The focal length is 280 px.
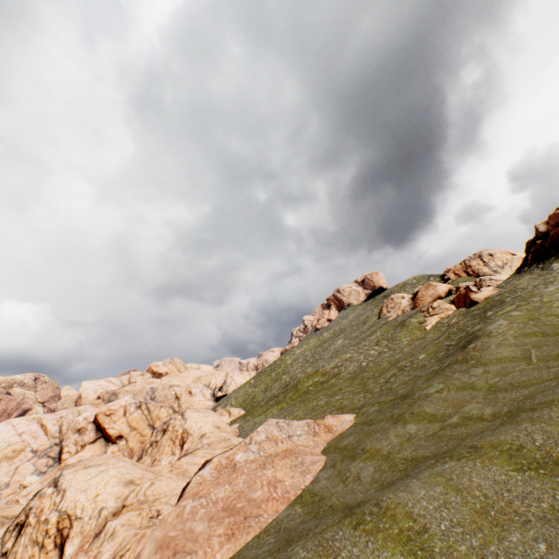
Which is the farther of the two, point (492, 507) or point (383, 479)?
point (383, 479)

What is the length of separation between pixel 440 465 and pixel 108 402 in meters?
91.6

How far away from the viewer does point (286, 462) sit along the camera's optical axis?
13.3 meters

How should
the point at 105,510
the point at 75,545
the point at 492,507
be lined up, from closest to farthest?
1. the point at 492,507
2. the point at 75,545
3. the point at 105,510

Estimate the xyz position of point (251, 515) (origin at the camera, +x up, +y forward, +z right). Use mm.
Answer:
(-8447, 9992, -1015)

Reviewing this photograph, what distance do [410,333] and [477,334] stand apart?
32.7 metres

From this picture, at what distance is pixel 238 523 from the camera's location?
9.65 metres

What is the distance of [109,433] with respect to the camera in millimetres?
64375

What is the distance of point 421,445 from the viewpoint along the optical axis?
1016cm

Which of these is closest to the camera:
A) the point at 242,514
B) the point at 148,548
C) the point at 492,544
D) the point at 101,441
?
the point at 492,544

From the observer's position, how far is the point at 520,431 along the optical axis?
22.5 ft

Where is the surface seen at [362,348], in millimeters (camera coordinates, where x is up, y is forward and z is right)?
(-14251, 58094, 17337)

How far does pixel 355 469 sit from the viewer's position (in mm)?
10680

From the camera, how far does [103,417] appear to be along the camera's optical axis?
6644cm

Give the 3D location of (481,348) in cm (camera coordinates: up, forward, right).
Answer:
(-435, 1775, 1284)

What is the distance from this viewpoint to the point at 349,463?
37.7ft

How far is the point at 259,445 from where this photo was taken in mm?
16047

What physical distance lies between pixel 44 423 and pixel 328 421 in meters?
83.6

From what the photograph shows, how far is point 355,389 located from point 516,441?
25169 millimetres

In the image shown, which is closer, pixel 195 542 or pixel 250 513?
pixel 195 542

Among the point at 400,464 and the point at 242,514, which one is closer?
the point at 400,464

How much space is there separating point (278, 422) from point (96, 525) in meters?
11.9

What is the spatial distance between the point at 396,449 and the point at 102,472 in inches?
883
